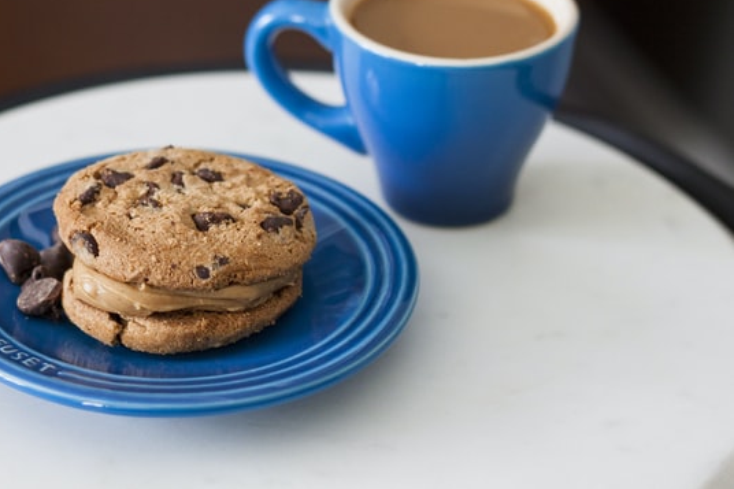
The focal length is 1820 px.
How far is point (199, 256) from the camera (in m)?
0.554
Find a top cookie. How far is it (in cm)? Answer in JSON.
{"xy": [185, 221], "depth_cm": 57.0}
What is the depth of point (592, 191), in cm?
69.3
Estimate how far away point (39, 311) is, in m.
0.576
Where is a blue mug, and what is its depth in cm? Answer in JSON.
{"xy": [426, 97], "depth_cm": 63.6}
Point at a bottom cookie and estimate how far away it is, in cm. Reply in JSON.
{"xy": [177, 325], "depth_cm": 55.9}
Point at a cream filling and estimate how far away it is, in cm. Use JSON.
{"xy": [167, 299], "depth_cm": 55.4}
